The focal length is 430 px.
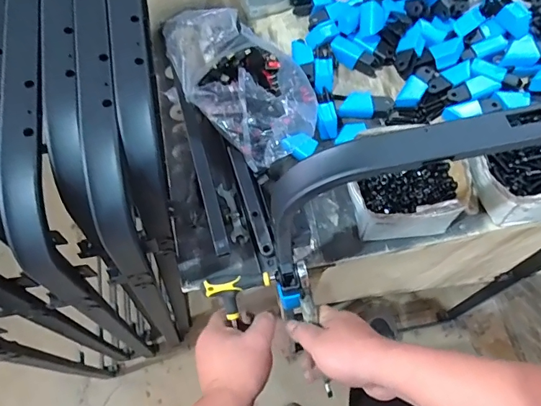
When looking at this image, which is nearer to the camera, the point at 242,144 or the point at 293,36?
the point at 242,144

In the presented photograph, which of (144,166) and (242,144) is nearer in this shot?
(144,166)

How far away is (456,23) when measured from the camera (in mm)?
728

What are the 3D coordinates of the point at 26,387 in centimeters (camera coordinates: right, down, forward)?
(-67.1, 50.9, 119.3)

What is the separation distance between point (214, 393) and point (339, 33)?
59.6 centimetres

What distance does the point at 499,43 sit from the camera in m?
0.714

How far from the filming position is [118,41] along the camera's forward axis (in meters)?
0.401

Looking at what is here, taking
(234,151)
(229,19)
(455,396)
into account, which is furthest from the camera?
(234,151)

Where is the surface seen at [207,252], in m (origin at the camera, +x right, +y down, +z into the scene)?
(-0.092, 0.072, 0.633)

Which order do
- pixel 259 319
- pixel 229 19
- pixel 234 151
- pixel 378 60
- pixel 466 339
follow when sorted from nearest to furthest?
1. pixel 259 319
2. pixel 229 19
3. pixel 234 151
4. pixel 378 60
5. pixel 466 339

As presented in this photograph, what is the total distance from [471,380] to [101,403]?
1.222m

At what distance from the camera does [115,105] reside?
1.241ft

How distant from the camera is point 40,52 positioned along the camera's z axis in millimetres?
402

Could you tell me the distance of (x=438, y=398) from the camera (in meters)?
0.366

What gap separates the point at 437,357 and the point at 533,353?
1.094 meters

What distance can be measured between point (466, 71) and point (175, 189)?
1.662 feet

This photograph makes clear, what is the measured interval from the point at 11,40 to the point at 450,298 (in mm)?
1229

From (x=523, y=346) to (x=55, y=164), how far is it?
1.341 metres

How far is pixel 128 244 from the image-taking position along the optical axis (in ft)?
1.336

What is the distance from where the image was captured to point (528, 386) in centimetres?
32.3

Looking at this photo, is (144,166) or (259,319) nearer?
(144,166)

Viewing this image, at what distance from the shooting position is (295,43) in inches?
29.25

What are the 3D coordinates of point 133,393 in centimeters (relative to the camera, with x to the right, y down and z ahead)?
(-39.6, 54.8, 124.7)
